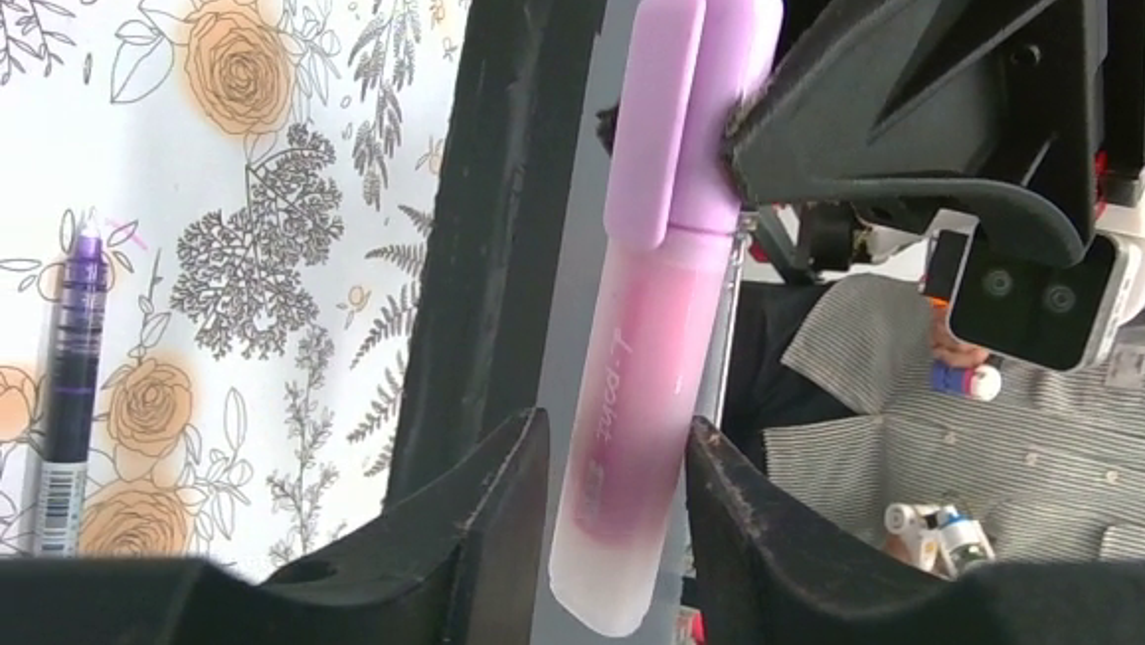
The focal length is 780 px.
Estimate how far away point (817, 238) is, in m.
1.067
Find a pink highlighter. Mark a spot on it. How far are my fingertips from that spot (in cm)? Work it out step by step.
Where the fingertips would meet: pixel (610, 429), depth ≈ 14.9 cm
Pink highlighter: pixel (704, 30), depth ≈ 12.0 cm
Forward = object depth − fingertip depth = 12.0 − 14.9 = -2.9 cm
Right of the fingertips ≈ 1.5 cm
Down from the fingertips ≈ -6.5 cm
Total distance = √(forward² + right² + down²) = √((-2.9)² + 1.5² + (-6.5)²) = 7.3 cm
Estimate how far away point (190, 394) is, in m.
0.235
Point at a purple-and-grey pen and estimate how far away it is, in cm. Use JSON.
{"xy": [82, 307], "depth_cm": 19.5}
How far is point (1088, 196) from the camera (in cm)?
17.7
